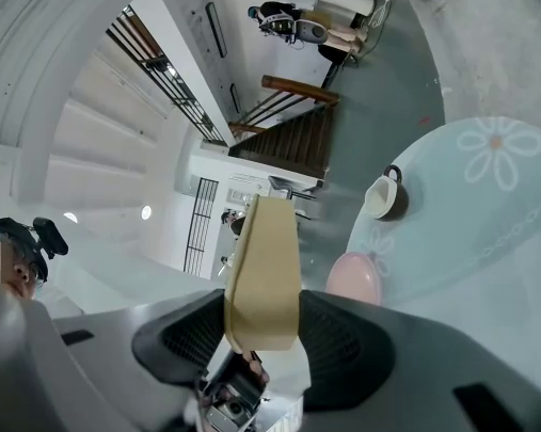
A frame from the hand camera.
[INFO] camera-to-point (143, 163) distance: 5.0 m
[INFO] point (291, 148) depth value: 3.0 m
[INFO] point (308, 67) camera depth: 2.8 m
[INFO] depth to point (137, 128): 4.1 m
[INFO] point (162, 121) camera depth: 5.2 m
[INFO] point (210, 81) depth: 2.4 m
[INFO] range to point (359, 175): 1.4 m
